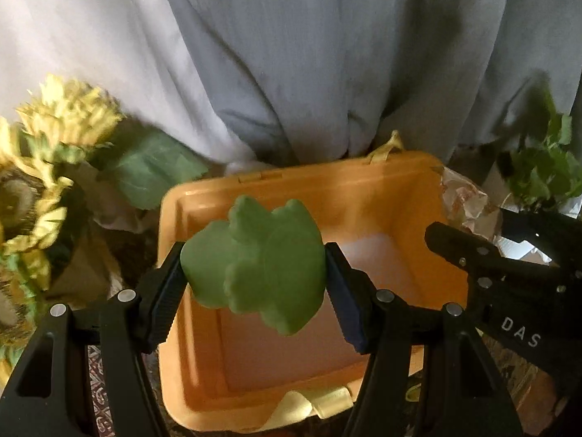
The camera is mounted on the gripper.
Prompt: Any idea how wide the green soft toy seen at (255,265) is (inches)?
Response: about 2.2 inches

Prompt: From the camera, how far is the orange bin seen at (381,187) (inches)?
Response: about 9.8 inches

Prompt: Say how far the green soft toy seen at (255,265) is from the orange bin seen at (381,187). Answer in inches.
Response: about 8.6 inches

